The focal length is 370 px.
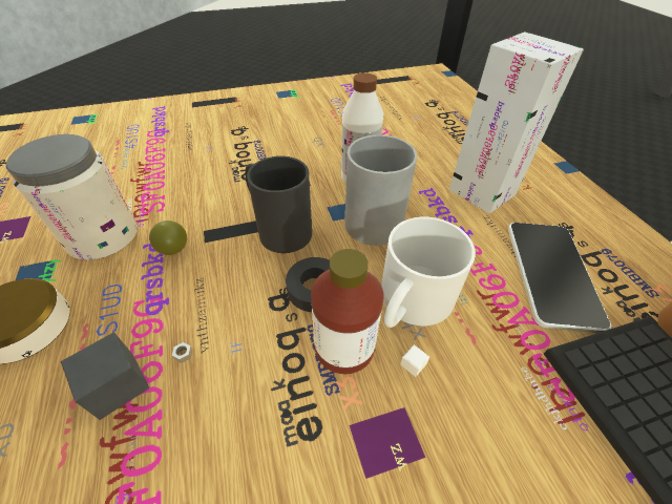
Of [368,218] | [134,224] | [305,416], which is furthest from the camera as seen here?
[134,224]

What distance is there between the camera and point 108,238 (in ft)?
1.446

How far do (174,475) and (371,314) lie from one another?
207 millimetres

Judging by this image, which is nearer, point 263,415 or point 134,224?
point 263,415

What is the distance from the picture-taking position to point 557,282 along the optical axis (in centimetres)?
42.7

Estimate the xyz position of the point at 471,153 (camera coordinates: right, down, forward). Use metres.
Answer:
(0.183, -0.132, 0.495)

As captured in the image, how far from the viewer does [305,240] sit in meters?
0.468

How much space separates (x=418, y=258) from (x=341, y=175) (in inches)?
7.98

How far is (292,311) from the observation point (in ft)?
1.337

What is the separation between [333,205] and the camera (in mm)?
530

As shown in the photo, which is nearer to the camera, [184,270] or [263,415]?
[263,415]

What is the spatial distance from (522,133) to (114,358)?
18.98 inches

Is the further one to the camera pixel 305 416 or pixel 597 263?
pixel 597 263

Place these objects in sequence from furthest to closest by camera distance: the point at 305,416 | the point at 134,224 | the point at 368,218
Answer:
the point at 134,224 > the point at 368,218 > the point at 305,416

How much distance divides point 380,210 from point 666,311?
324 millimetres

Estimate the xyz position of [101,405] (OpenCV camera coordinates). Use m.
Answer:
(-0.203, 0.133, 0.318)

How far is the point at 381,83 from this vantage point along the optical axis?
31.93 inches

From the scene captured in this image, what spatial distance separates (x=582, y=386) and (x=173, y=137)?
686 mm

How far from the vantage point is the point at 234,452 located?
0.312m

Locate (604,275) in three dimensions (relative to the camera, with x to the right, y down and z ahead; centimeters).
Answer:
(32.5, 2.9, 44.6)

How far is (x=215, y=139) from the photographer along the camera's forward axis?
649 millimetres

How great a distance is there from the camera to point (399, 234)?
0.395m

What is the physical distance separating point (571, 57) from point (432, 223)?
0.758 ft
